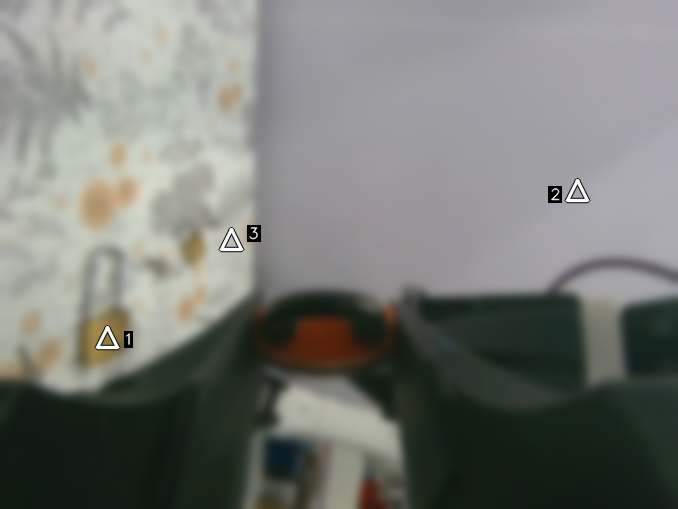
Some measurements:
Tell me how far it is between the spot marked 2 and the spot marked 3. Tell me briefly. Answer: Best guess: 0.564 meters.
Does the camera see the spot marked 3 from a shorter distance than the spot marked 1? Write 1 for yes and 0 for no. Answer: 0
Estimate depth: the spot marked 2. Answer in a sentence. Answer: I'd say 0.657 meters.
